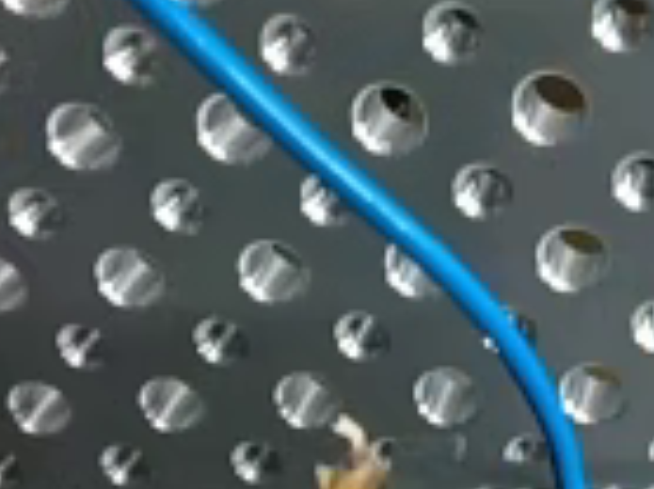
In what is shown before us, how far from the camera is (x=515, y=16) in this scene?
0.533 feet

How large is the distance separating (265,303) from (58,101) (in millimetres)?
36

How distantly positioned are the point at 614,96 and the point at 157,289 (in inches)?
2.71

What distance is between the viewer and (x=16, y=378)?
21.1 cm

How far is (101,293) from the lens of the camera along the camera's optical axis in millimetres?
199

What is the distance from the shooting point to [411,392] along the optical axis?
0.19m

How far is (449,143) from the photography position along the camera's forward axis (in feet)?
0.56

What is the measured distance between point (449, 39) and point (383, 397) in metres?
0.05

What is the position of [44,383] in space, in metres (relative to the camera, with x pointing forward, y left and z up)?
(0.210, 0.039, -0.020)

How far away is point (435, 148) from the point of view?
6.83 inches

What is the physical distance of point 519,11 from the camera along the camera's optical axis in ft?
0.53

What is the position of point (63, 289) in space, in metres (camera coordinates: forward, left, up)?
(0.201, 0.035, -0.006)

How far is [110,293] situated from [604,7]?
0.08 metres

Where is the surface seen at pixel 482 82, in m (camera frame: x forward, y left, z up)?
(0.167, -0.018, 0.019)

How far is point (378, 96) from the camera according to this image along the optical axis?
17.5 centimetres

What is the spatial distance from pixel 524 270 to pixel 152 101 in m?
0.05

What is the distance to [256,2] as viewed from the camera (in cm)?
17.2

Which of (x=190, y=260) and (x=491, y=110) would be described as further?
(x=190, y=260)
